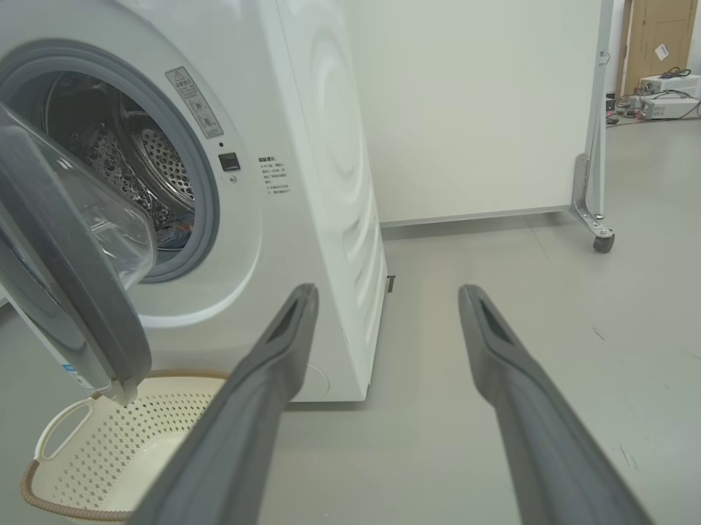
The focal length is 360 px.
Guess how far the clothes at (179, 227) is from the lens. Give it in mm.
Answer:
710 mm
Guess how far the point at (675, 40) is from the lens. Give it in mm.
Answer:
2071 mm
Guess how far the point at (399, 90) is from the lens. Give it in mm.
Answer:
972 mm
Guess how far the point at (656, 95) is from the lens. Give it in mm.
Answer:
2036 mm
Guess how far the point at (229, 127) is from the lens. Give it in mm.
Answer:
445 mm
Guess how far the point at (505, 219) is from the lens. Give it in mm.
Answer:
1244 mm
